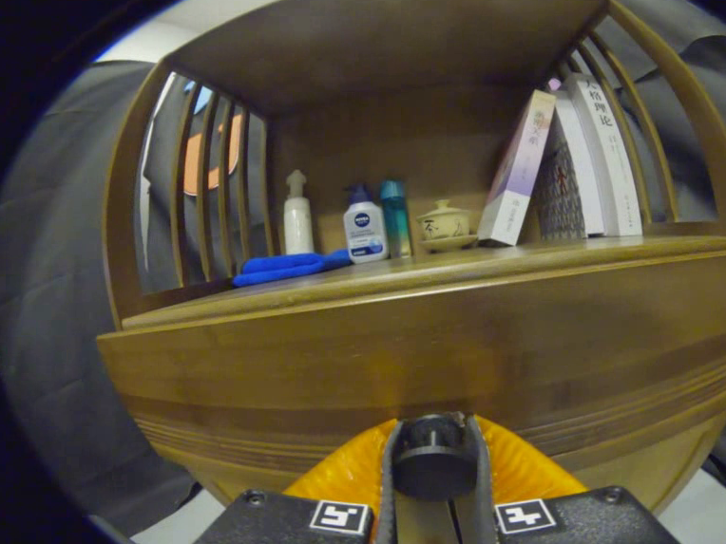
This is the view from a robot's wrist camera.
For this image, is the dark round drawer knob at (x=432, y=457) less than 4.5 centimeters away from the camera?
no

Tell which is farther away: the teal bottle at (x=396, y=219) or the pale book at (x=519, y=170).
the teal bottle

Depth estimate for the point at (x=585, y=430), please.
0.118 meters

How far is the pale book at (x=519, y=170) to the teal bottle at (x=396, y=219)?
0.221 meters

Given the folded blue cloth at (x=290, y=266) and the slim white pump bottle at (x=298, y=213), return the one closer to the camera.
the folded blue cloth

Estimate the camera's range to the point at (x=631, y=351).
0.112 meters

